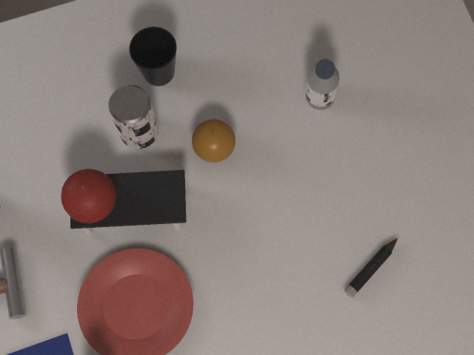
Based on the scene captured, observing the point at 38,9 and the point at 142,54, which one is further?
the point at 38,9

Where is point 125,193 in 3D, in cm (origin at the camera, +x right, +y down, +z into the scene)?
(-17.6, 2.5, 135.5)

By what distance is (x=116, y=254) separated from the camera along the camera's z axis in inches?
54.02

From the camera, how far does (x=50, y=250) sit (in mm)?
1393

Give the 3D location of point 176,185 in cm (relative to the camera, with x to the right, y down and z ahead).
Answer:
(-9.5, 1.2, 135.8)

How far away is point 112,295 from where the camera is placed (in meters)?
1.36

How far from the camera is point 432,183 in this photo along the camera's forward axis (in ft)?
4.63

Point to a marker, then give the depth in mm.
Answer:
(369, 269), 1352 mm

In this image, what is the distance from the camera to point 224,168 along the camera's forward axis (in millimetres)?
1430

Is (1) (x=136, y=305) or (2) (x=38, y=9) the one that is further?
(2) (x=38, y=9)

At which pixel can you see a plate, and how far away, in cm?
(135, 304), 135.8 cm

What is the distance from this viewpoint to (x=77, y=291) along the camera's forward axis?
137.1 cm

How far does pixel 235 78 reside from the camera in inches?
58.30

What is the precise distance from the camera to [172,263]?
136.5 centimetres

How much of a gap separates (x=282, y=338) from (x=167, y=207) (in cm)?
27.2

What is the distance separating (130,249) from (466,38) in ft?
2.24

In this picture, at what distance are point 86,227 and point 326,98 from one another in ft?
1.45

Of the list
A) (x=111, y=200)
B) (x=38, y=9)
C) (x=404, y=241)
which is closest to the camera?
(x=111, y=200)

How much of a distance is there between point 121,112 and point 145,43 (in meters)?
0.17
